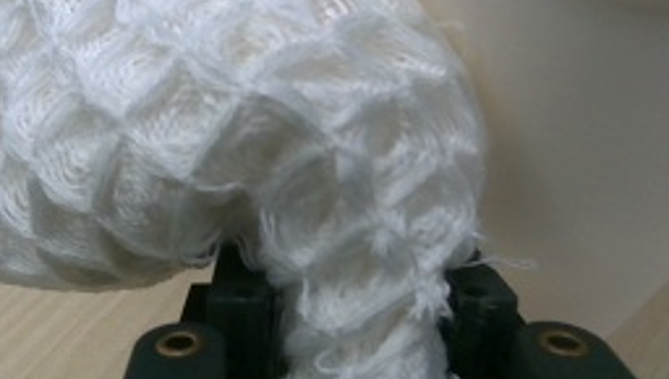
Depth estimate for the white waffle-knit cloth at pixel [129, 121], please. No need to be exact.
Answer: 7 cm
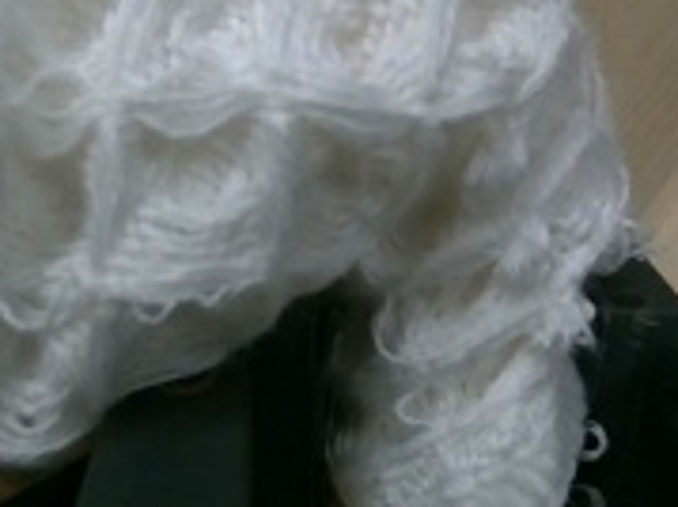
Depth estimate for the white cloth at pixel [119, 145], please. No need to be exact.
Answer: 6 cm
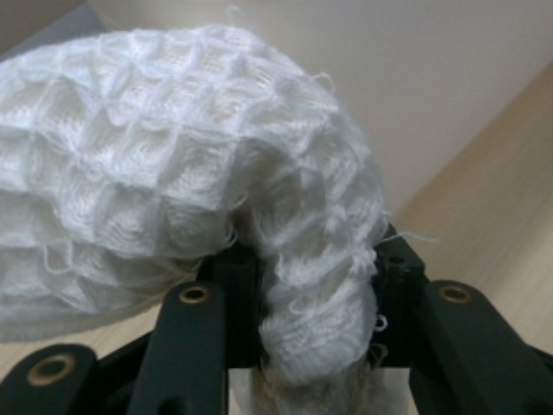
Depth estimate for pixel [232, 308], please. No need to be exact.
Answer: 8 cm
